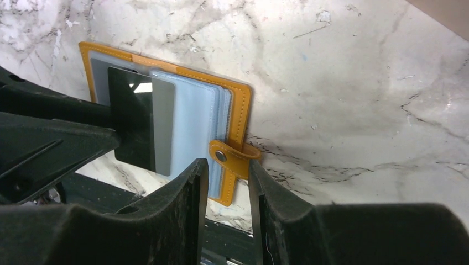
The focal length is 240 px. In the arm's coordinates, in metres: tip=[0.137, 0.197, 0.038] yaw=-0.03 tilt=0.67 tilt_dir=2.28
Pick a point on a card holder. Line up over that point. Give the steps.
Card holder: at (232, 153)
Going straight down, the gripper lands at: (236, 156)
Gap right in the picture ≈ -0.003 m
Gap up in the picture ≈ 0.002 m
Picture right, in the arm's axes = (cos(yaw), sin(yaw)) = (cos(-0.03), sin(-0.03)) = (1.000, -0.030)
Picture up, in the arm's axes = (-sin(yaw), cos(yaw)) = (0.030, 1.000)
Move = gap right × picture right + gap up × picture up = -0.003 × (1.000, -0.030) + 0.002 × (0.030, 1.000) = (-0.003, 0.002) m
Goal = tip + move = (0.137, 0.197) + (-0.003, 0.002) = (0.134, 0.199) m
Distance to move = √((-0.003)² + 0.002²) = 0.004 m
Lined up already (within 0.02 m)? 0.004 < 0.02, so yes
